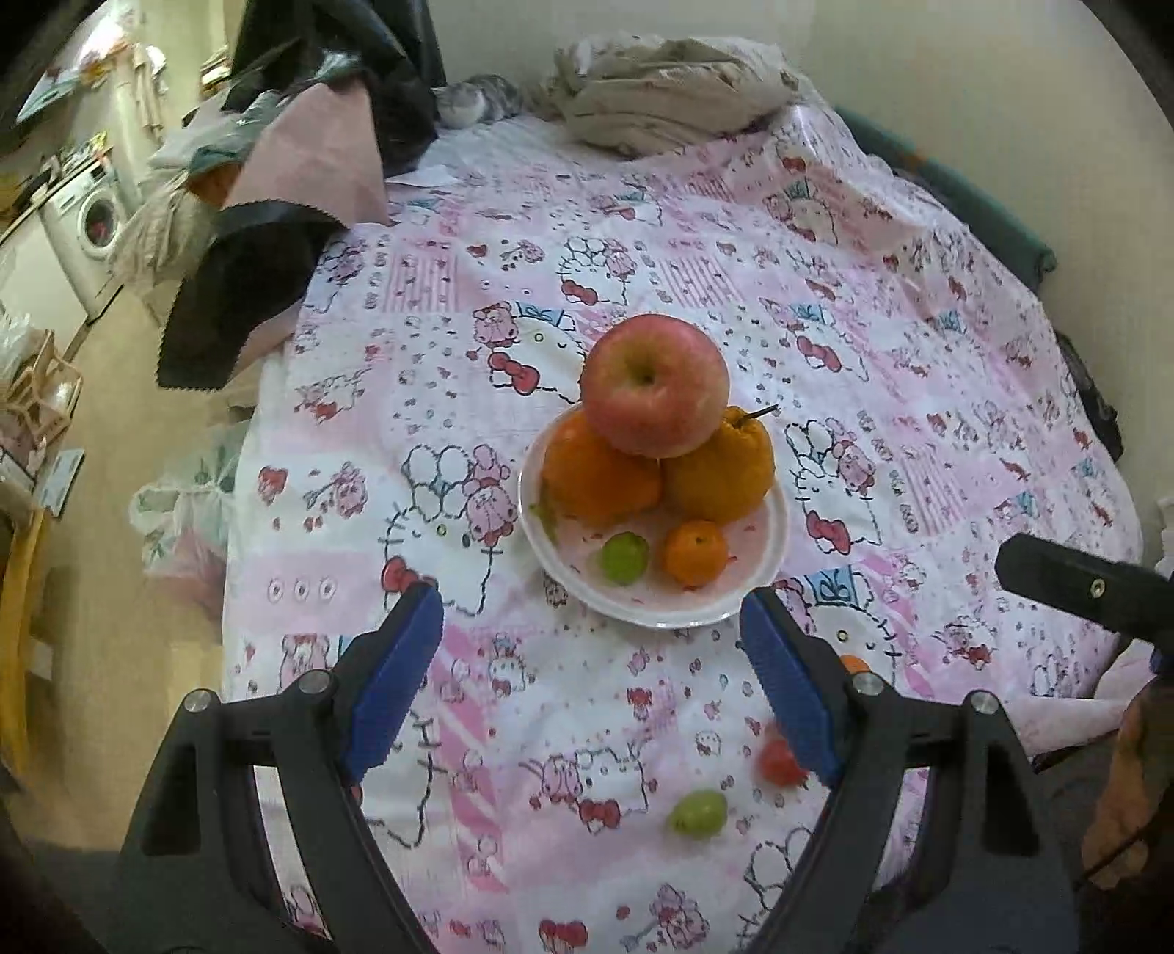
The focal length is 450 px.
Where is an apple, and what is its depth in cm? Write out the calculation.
Pixel: (654, 385)
Edges: (585, 363), (724, 410)
Size in pixels = sqrt((724 - 585)^2 + (410 - 363)^2) = 147 px
Physical size ≈ 7.9 cm
Depth = focal length * physical size / size in pixels = 450 * 7.9 / 147 = 24.2 cm
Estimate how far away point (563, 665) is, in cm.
26.0
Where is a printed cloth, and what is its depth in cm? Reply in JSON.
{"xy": [931, 432], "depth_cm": 39.6}
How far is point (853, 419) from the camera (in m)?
0.398
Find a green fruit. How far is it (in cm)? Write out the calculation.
Pixel: (625, 555)
Edges: (606, 576), (644, 538)
Size in pixels = sqrt((644 - 606)^2 + (576 - 538)^2) = 54 px
Physical size ≈ 3.5 cm
Depth = focal length * physical size / size in pixels = 450 * 3.5 / 54 = 29.2 cm
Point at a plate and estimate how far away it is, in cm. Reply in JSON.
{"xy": [654, 601], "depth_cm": 28.6}
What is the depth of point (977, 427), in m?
0.414
